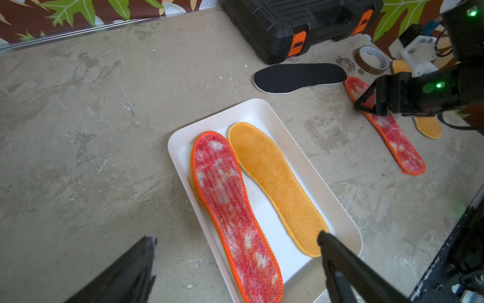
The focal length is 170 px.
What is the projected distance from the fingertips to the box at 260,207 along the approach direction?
13.8 centimetres.
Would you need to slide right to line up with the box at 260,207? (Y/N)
Y.
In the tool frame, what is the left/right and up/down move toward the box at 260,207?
Right: 3.2 centimetres / down: 11.0 centimetres.
